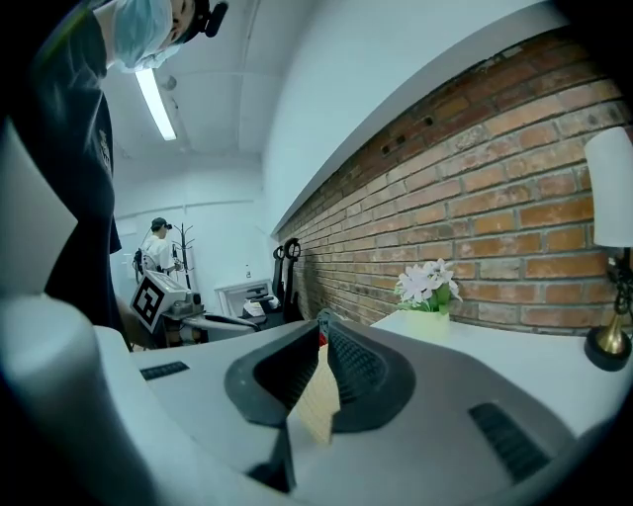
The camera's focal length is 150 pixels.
i need the depth for point x=218, y=295
Give it in m. Leave out the unit.
1.84
When you look at this photo, can you tell me which of the two, point x=449, y=302 or point x=356, y=292, is positioned farther away from the camera that took it?
point x=356, y=292
How far into the scene is point x=259, y=125, counting from the camera? Give it in m. Leave out the unit.
2.00
Answer this for the image: point x=445, y=237 closer to the camera than point x=283, y=142?
Yes
Please report the distance between the lens and point x=266, y=208. Give it in m. Leave out the unit.
2.42
How far is point x=356, y=292 away from point x=259, y=125? Give it in m. Leave out the unit.
2.90
